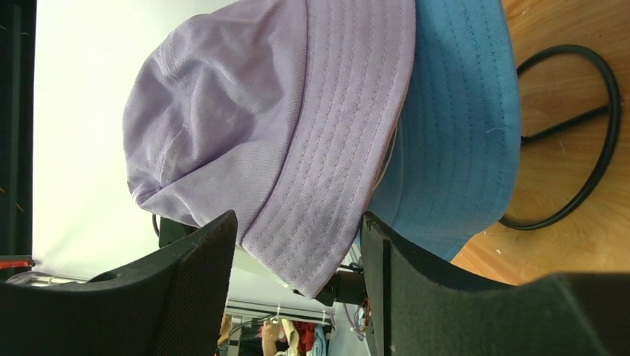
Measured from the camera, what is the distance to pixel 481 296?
0.145 feet

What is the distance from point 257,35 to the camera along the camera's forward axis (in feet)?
0.539

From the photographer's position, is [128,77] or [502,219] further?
[128,77]

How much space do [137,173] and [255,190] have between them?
0.297 ft

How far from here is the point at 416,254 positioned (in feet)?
0.304

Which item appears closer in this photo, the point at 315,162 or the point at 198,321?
the point at 198,321

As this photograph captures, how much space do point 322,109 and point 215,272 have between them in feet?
0.279

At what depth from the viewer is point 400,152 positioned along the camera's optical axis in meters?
0.156

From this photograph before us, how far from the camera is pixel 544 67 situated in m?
0.252

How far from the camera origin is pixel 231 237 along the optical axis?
0.425ft

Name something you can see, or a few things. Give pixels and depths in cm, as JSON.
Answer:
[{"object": "lavender brim", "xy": [327, 170], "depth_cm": 14.4}, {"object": "blue hat", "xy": [453, 134], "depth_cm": 14.8}]

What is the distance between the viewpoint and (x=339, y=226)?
0.140 m

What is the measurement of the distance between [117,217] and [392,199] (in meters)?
0.990

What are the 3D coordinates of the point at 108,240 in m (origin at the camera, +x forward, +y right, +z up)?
(0.952, -0.611, -0.194)

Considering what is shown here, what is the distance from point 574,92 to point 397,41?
0.546 ft

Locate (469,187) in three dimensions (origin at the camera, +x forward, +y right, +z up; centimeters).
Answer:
(15.3, 7.6, -0.5)

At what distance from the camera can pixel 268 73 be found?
162 millimetres

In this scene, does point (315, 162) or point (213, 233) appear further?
point (315, 162)
